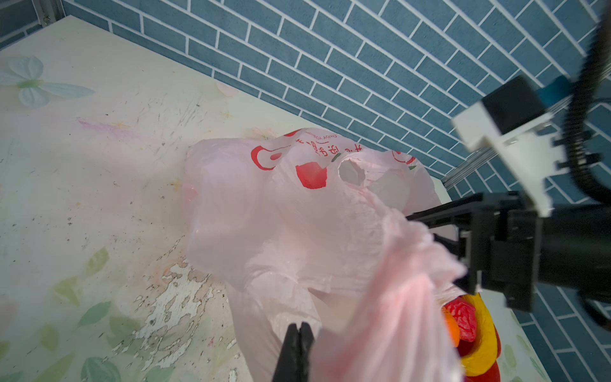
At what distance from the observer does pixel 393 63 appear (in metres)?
0.57

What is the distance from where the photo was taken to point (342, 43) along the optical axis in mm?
530

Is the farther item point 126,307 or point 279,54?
point 279,54

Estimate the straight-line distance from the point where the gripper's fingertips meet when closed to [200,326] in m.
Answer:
0.21

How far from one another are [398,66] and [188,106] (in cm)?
53.8

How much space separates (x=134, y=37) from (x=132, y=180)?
1.332 ft

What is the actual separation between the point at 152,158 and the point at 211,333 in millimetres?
262

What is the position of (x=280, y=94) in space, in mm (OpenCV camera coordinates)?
(-51, -295, 611)

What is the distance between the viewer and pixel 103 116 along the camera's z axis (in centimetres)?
34.4

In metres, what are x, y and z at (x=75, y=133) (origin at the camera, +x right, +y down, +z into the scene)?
(-0.322, -0.098, 0.309)

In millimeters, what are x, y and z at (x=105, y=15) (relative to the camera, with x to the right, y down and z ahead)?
(-420, -388, 468)

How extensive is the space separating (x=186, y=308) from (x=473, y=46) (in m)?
0.81

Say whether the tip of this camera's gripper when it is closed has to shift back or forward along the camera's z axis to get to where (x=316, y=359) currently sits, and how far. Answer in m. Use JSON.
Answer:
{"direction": "back", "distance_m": 0.025}

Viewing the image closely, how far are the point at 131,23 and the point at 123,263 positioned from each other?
0.53 metres

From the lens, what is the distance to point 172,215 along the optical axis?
305mm

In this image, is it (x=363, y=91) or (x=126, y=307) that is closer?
(x=126, y=307)

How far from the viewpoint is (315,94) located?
617 millimetres

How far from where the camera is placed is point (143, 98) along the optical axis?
40.2 centimetres

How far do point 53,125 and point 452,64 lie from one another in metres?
0.85

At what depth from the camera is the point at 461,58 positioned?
1.855 feet

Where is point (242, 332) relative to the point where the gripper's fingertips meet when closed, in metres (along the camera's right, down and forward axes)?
(-0.033, 0.021, 0.033)

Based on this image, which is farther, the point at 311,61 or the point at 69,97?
the point at 311,61

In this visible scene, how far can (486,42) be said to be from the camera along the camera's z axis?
1.778 ft

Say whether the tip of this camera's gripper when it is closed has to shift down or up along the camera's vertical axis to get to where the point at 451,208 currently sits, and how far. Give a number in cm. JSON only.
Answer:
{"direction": "up", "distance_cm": 4.7}

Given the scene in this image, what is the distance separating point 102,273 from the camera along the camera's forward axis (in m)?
0.24

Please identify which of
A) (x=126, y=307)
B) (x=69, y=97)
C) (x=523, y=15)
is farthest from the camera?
(x=523, y=15)

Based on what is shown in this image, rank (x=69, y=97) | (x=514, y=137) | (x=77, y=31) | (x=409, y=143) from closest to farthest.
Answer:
1. (x=514, y=137)
2. (x=69, y=97)
3. (x=77, y=31)
4. (x=409, y=143)
